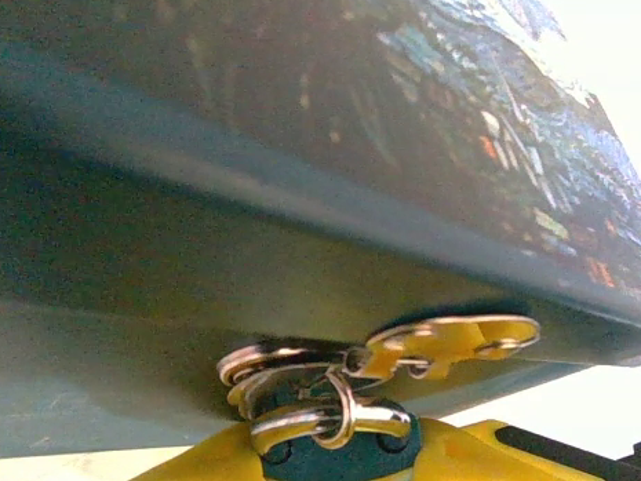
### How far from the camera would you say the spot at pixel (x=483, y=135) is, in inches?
Depth: 3 inches.

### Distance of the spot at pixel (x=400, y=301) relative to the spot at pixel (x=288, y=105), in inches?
1 inch or so.

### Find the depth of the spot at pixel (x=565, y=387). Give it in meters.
Somewhere near 0.36 meters.

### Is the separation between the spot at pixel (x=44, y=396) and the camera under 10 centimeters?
yes

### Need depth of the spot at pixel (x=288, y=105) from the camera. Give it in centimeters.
5 centimeters, roughly.

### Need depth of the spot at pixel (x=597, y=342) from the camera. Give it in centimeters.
It's roughly 9 centimeters from the lens.

